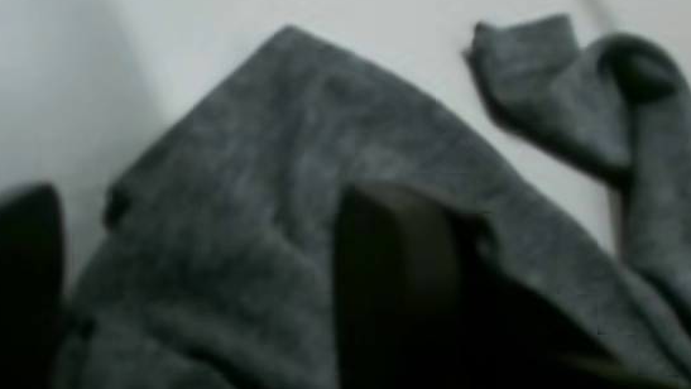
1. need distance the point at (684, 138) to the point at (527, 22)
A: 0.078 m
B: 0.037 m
A
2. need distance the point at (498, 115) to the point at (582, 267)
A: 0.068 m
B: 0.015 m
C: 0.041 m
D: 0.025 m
A
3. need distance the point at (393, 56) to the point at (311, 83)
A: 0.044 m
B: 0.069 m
A
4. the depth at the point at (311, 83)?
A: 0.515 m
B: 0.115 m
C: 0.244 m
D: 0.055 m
C
